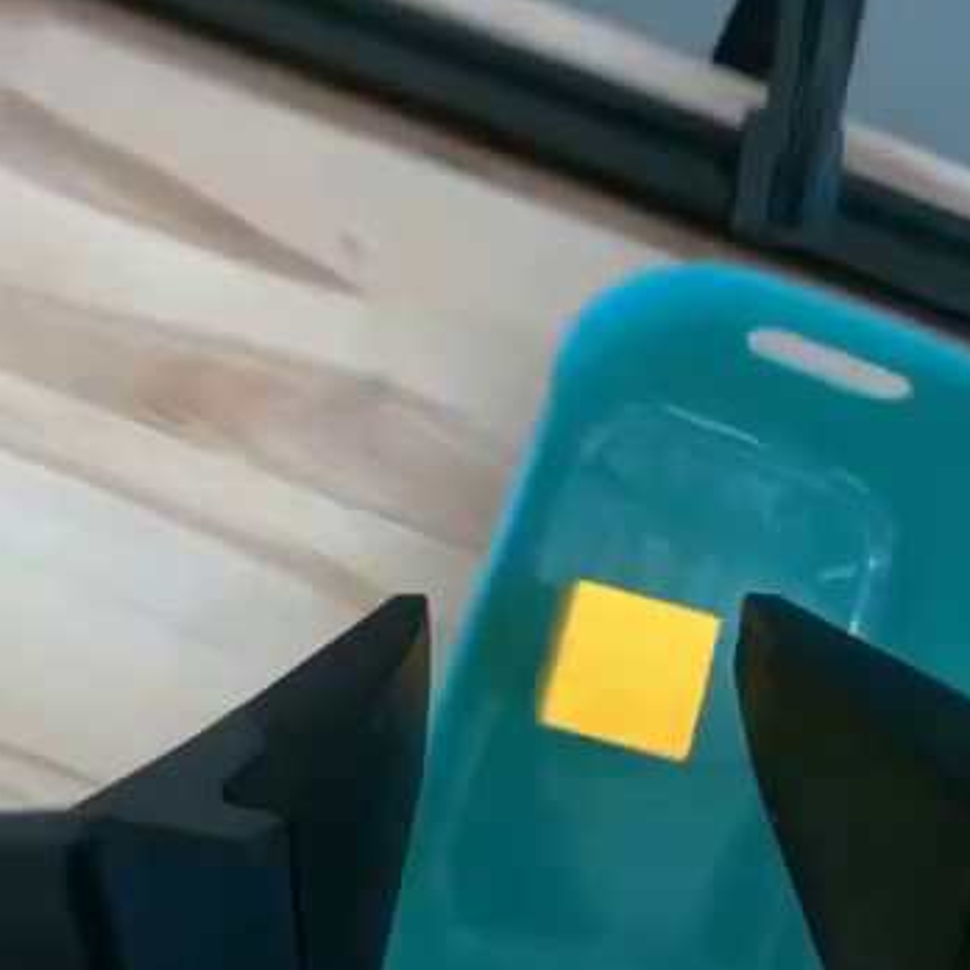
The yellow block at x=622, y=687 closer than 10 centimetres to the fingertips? Yes.
